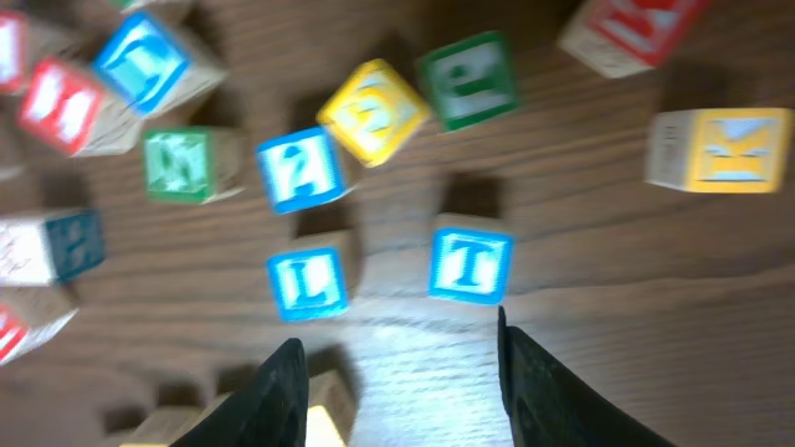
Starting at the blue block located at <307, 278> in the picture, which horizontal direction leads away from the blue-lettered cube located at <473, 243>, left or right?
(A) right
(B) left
B
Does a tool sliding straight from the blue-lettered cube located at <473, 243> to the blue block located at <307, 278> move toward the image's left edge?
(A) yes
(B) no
A
